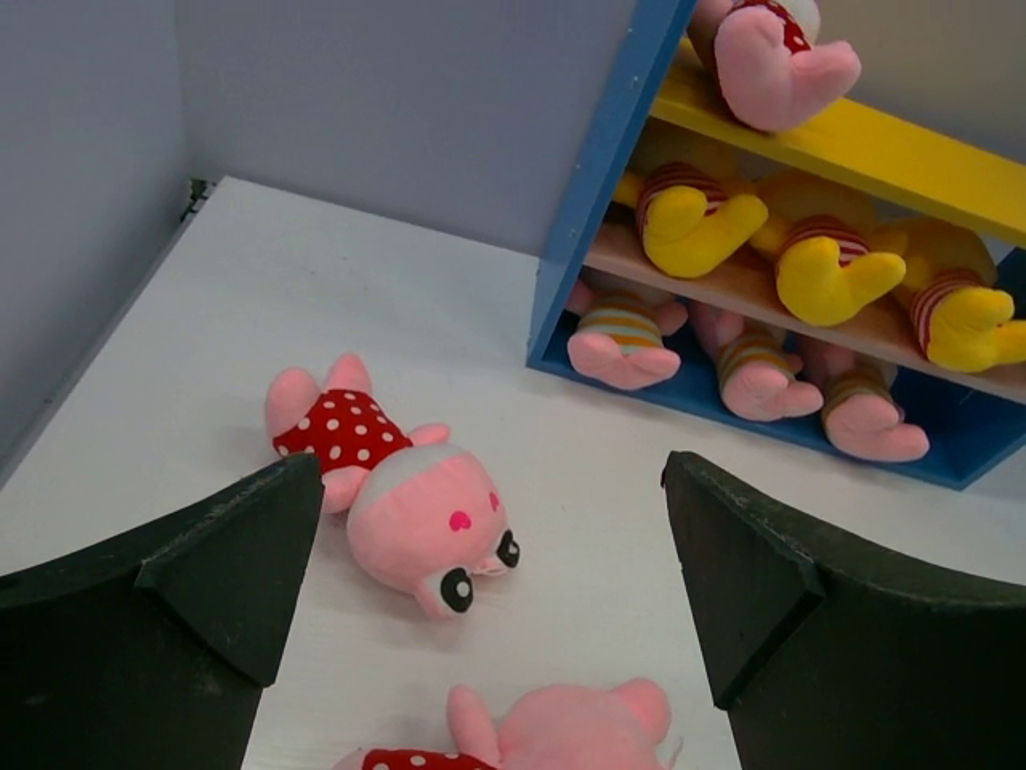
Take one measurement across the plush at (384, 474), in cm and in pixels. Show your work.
Real size: about 18.6 cm
Opposite edges: (289, 369), (475, 575)
Apparent size = sqrt((475 - 289)^2 + (575 - 369)^2) = 278 px
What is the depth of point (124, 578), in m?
0.077
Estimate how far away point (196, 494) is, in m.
0.433
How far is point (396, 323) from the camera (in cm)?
61.2
